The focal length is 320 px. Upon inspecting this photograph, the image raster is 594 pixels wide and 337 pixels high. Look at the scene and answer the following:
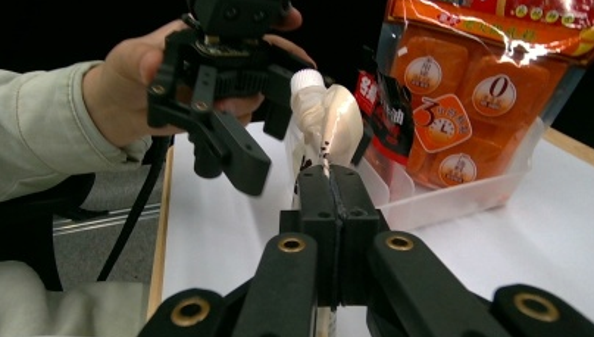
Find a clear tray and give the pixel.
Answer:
(459,197)

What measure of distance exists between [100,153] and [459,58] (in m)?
0.336

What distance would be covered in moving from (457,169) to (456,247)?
81 mm

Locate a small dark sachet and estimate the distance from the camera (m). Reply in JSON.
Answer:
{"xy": [388, 109], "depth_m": 0.255}

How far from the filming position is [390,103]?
25.2 centimetres

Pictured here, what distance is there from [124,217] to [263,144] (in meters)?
1.136

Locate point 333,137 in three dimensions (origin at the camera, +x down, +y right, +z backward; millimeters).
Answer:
(-12, 14, -124)

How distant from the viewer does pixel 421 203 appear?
27.9cm

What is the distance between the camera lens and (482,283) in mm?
261

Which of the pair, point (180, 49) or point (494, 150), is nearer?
point (180, 49)

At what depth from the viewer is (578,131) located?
3.825 ft

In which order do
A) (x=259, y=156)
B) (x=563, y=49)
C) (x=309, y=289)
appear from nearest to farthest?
1. (x=309, y=289)
2. (x=259, y=156)
3. (x=563, y=49)

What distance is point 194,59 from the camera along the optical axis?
0.634ft

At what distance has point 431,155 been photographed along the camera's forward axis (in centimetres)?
33.3

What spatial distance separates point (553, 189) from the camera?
1.161 feet

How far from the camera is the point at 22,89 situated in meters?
0.264

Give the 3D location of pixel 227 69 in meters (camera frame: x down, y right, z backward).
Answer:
(-0.060, -0.043, -0.196)

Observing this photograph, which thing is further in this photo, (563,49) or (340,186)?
(563,49)

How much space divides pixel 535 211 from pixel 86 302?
0.475m
